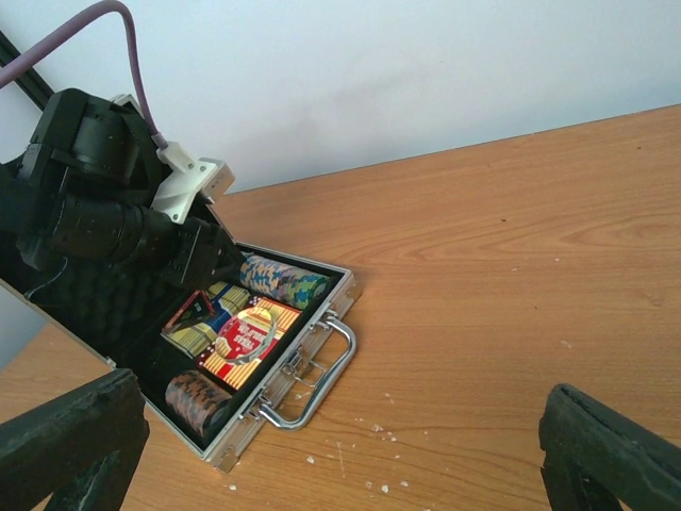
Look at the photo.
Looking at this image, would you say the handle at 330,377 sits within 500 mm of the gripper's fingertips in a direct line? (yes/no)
Yes.
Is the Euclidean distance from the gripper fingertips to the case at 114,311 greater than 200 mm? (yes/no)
Yes.
